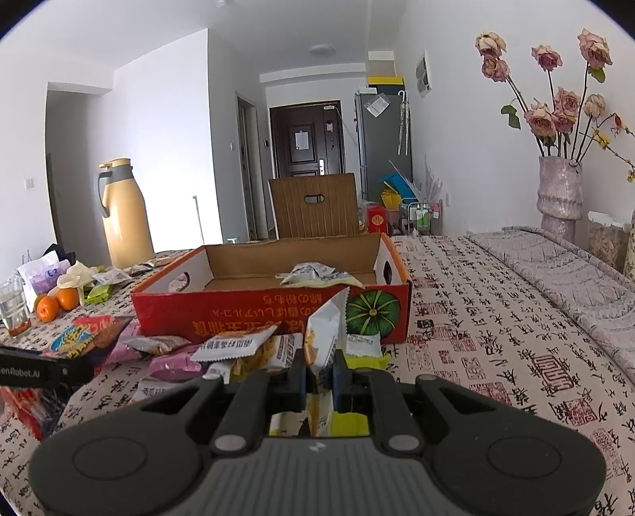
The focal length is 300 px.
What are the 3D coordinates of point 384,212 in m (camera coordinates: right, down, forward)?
(0.465, -0.520, 2.006)

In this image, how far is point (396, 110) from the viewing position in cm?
265.0

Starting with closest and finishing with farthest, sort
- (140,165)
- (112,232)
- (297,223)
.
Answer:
1. (112,232)
2. (297,223)
3. (140,165)

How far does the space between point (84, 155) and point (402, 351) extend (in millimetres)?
4214

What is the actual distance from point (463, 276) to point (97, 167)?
3.974 m

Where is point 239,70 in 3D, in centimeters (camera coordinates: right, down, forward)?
(-104.1, -285.9, 303.4)

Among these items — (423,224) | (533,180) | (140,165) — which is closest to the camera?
(533,180)

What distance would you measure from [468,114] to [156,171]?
9.614 feet

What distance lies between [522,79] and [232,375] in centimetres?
122.3

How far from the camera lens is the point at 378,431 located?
6.0 cm

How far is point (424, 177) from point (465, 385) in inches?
100.71

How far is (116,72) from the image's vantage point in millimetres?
2183

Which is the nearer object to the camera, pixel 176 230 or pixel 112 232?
pixel 112 232

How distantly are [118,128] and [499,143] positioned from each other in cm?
363.8

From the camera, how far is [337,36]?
2.614m

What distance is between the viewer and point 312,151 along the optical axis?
451.2cm

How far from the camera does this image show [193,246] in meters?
2.964

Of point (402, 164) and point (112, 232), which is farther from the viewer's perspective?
point (402, 164)

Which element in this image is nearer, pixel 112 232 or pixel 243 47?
pixel 112 232

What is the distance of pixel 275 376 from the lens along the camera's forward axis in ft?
0.306

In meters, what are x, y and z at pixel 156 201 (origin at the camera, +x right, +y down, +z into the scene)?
(-1.777, -0.934, 2.789)

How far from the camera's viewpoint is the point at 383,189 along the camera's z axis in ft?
9.589

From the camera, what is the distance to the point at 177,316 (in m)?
0.315
